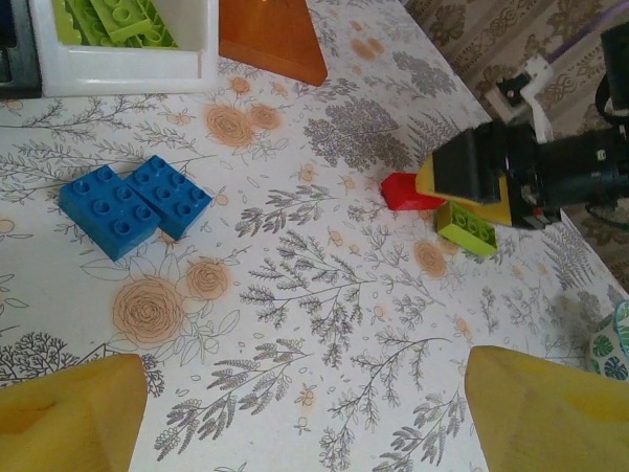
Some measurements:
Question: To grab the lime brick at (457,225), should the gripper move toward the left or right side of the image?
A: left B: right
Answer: B

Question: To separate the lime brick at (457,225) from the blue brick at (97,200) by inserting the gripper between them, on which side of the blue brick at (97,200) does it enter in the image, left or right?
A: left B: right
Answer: B

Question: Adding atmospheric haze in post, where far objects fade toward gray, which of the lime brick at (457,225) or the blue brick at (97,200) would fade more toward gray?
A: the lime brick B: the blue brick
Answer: A

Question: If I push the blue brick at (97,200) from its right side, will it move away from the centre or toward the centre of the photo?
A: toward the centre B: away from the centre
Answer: B

